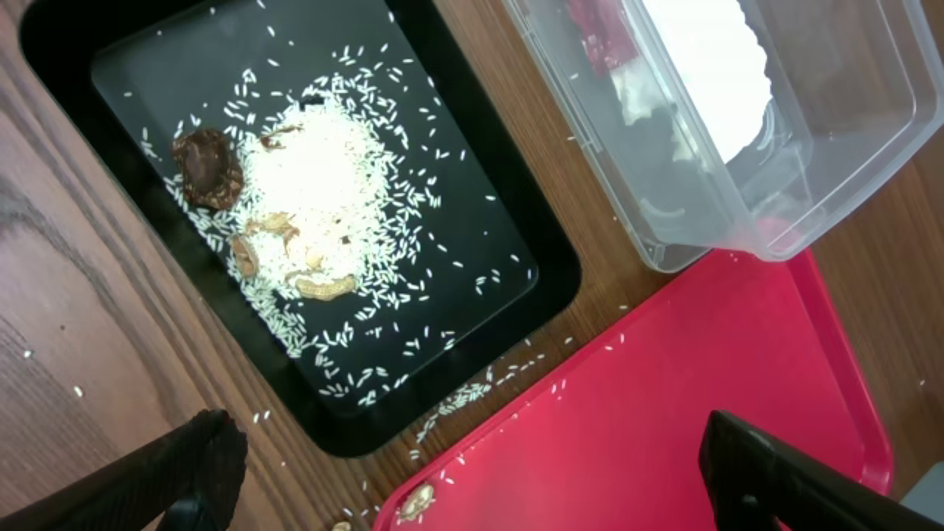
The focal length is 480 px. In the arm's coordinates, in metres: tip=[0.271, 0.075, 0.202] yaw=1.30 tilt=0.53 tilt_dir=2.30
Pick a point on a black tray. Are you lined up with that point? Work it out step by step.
Black tray: pixel (96, 50)
Going straight down, the gripper lands at: (366, 314)
Gap right in the picture ≈ -0.142 m
Gap up in the picture ≈ 0.144 m
Picture right, in the arm's axes = (cos(yaw), sin(yaw)) = (cos(1.30), sin(1.30)) = (0.267, 0.964)
Picture up, in the arm's axes = (-sin(yaw), cos(yaw)) = (-0.964, 0.267)
Move = gap right · picture right + gap up · picture up = -0.142 · (0.267, 0.964) + 0.144 · (-0.964, 0.267) = (-0.177, -0.098) m
Goal = tip + move = (0.271, 0.075) + (-0.177, -0.098) = (0.094, -0.023) m
Length of the move = √((-0.177)² + (-0.098)²) = 0.202 m
Lined up (within 0.02 m)? 0.202 ≥ 0.02, so no
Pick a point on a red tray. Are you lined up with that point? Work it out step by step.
Red tray: pixel (578, 462)
Going straight down, the gripper lands at: (366, 314)
Gap right in the picture ≈ 0.151 m
Gap up in the picture ≈ -0.112 m
Picture right, in the arm's axes = (cos(yaw), sin(yaw)) = (cos(1.30), sin(1.30)) = (0.267, 0.964)
Picture up, in the arm's axes = (-sin(yaw), cos(yaw)) = (-0.964, 0.267)
Move = gap right · picture right + gap up · picture up = 0.151 · (0.267, 0.964) + (-0.112) · (-0.964, 0.267) = (0.148, 0.116) m
Goal = tip + move = (0.271, 0.075) + (0.148, 0.116) = (0.419, 0.191) m
Length of the move = √(0.148² + 0.116²) = 0.188 m
Lined up (within 0.02 m)? 0.188 ≥ 0.02, so no
